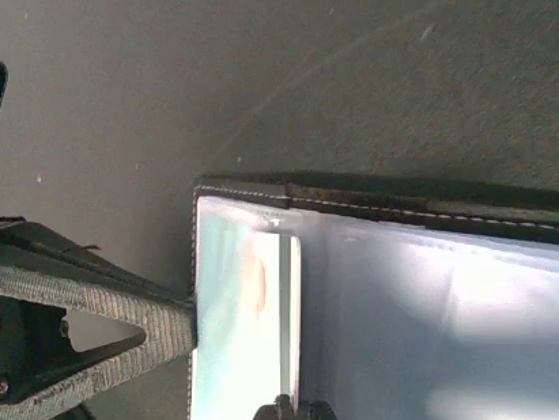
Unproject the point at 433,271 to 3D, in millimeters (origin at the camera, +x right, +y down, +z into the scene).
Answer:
(30, 12, 104)

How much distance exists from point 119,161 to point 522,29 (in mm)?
187

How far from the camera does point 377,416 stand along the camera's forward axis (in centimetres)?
11.4

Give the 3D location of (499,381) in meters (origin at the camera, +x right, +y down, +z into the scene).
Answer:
(0.039, 0.031, 0.093)

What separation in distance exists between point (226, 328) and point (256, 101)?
0.218 ft

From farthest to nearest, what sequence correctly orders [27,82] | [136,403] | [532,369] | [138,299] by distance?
[27,82]
[136,403]
[138,299]
[532,369]

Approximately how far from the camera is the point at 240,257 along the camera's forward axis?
15.0 centimetres

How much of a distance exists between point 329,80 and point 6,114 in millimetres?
377

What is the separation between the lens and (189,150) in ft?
0.62

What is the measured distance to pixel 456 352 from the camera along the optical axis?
100 millimetres

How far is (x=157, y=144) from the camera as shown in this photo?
0.688ft

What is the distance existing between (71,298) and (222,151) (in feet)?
0.21

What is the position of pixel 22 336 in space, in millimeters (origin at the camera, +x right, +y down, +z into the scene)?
(-86, 42, 175)

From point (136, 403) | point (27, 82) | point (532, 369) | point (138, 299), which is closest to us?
point (532, 369)

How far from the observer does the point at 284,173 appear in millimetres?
147

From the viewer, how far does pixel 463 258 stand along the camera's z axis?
9.9 cm

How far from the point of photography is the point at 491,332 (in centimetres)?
9.4

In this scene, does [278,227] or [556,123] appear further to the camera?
[278,227]

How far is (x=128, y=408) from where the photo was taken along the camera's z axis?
0.24 metres

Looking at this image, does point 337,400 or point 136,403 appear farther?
point 136,403

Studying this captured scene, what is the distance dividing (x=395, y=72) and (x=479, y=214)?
3.7cm

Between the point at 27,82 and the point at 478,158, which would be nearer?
the point at 478,158

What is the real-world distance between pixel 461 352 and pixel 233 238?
0.07 m
